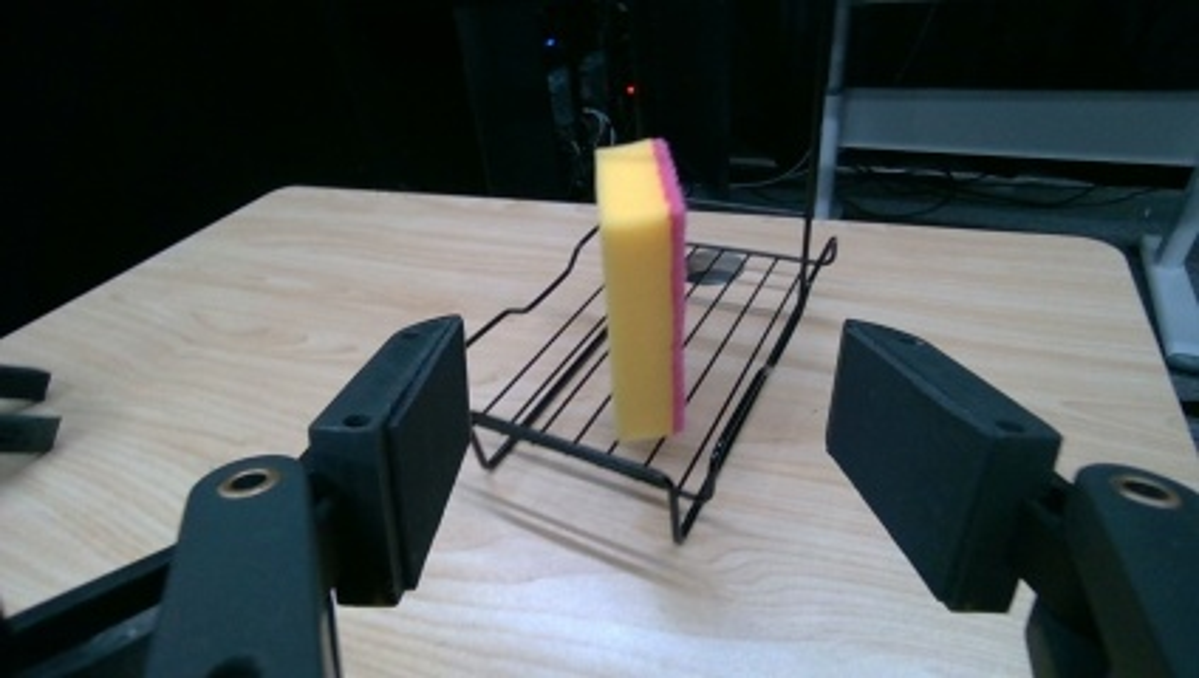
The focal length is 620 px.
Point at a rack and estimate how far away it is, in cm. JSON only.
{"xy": [547, 408], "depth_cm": 35.0}
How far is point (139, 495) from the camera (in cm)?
34.1
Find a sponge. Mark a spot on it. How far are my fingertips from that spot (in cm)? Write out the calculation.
Where the fingertips would meet: at (647, 374), depth ≈ 11.2 cm
Sponge: at (637, 196), depth ≈ 21.7 cm
Ahead = object depth − fingertip depth = 21.7 − 11.2 = 10.5 cm
Right of the fingertips ≈ 0.5 cm
Down from the fingertips ≈ -5.7 cm
Distance = √(ahead² + right² + down²) = √(10.5² + 0.5² + (-5.7)²) = 12.0 cm
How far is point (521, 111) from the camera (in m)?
1.51
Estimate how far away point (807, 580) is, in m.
0.24
